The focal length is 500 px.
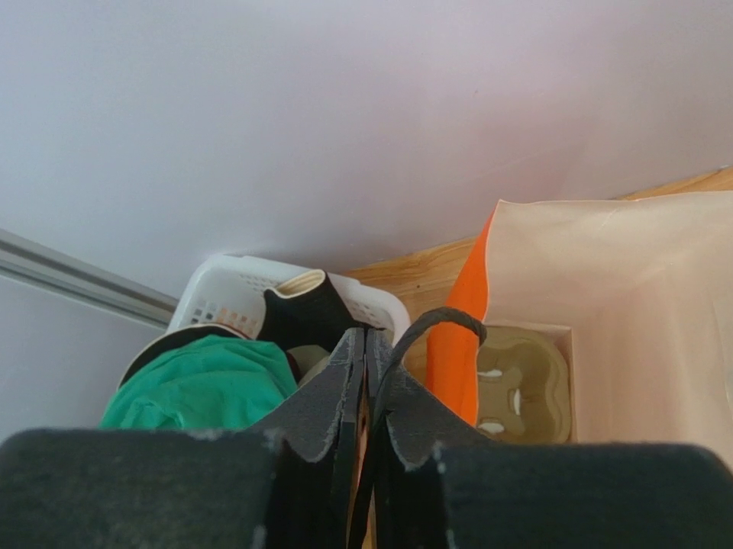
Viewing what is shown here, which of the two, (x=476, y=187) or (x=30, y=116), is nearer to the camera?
(x=30, y=116)

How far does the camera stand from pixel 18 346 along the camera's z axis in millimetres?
469

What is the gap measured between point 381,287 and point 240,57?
0.300m

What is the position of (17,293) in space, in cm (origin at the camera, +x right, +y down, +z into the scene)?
(-34.0, 1.8, 47.9)

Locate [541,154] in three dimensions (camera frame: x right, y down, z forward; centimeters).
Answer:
(14.1, -9.7, 39.9)

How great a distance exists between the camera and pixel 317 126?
0.358m

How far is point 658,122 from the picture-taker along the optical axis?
37.2 cm

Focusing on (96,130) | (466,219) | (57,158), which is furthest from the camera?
(466,219)

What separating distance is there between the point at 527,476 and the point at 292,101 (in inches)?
13.19

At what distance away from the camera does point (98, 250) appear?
0.500 m

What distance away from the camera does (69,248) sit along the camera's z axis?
1.618 feet

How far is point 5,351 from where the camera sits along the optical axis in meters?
0.459

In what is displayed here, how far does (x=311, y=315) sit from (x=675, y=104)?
0.318 metres

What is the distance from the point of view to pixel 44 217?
0.443m

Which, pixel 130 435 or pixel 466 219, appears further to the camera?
pixel 466 219

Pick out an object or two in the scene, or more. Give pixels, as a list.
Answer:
- tan cup carrier (521,383)

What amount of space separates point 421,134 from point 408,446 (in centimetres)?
33.1

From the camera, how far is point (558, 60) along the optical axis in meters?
0.314
